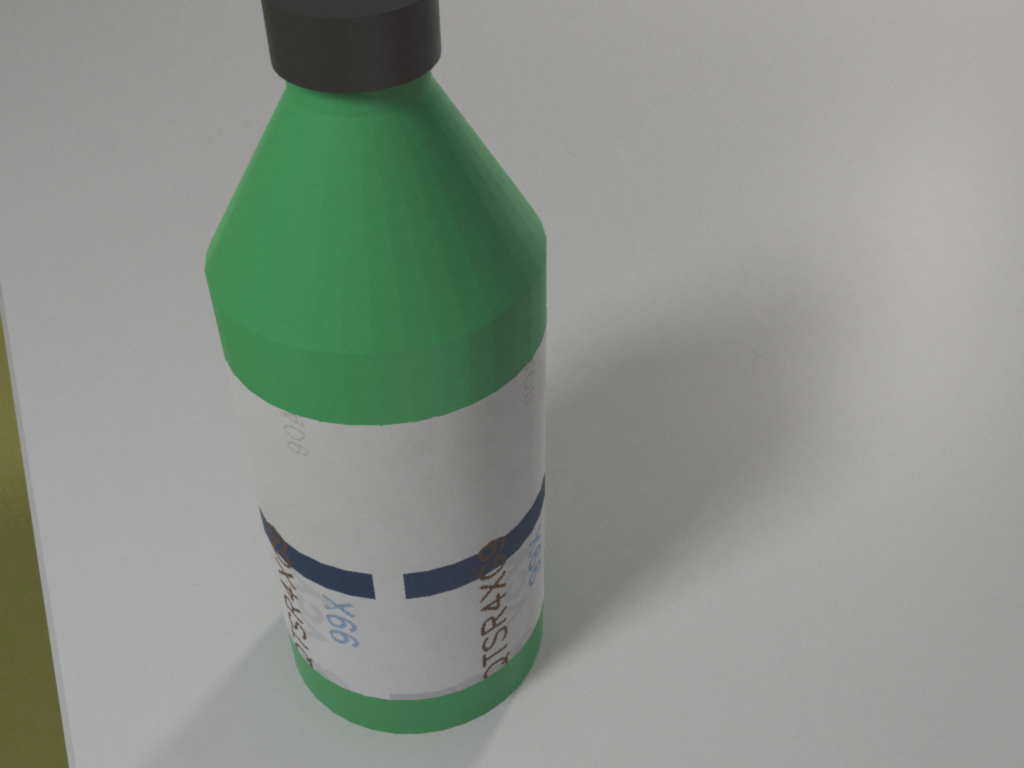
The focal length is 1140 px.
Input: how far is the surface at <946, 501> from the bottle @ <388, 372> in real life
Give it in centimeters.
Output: 20.6
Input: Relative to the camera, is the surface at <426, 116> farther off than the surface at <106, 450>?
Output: no
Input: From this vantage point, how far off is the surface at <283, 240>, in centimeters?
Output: 20.2
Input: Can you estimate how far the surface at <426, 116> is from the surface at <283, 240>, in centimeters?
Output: 3.3
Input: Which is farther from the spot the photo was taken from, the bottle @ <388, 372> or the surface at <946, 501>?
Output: surface at <946, 501>
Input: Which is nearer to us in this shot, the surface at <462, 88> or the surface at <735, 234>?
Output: surface at <735, 234>
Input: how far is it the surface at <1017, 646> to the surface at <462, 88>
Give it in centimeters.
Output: 35.8
